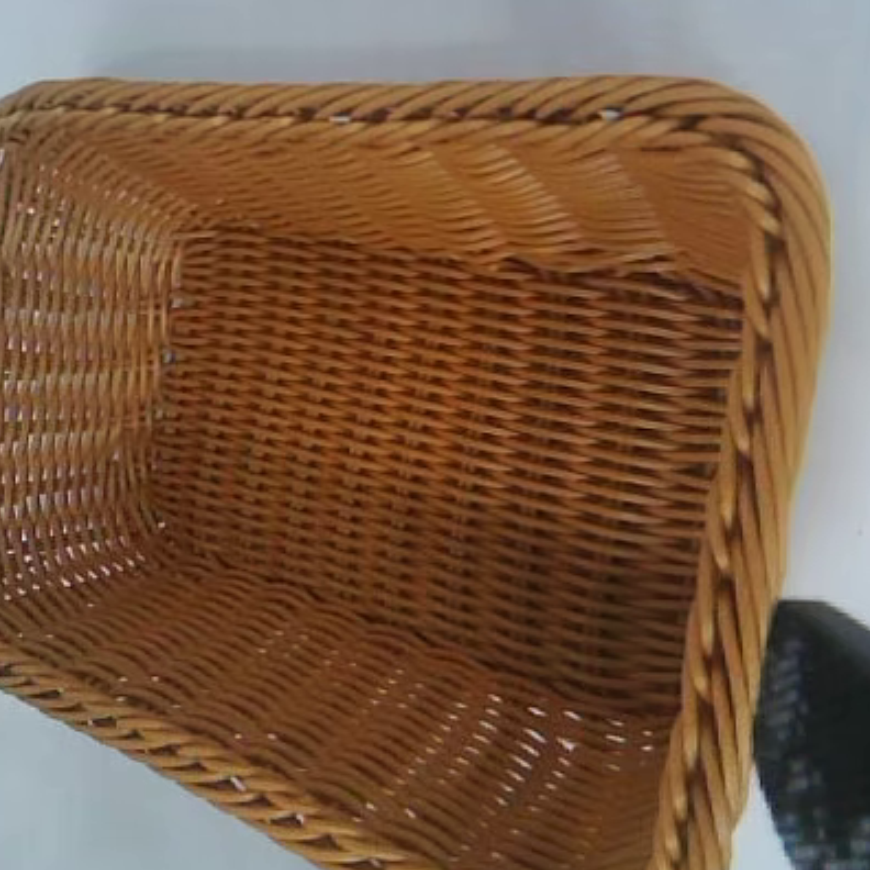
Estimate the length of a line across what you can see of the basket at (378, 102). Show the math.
Actual size ≈ 18.4 cm
Edge pixels: (299, 853), (417, 84)
Apparent size = √((417 − 299)² + (853 − 84)²) = 778 px
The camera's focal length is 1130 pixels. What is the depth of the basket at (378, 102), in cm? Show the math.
Distance = focal length × actual size ÷ apparent size = 1130 × 18.4 ÷ 778 = 26.7 cm
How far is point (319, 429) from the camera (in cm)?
37.0
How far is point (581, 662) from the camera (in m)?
0.315
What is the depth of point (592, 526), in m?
0.315
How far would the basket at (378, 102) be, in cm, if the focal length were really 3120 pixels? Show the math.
Distance = focal length × actual size ÷ apparent size = 3120 × 18.4 ÷ 778 = 73.8 cm
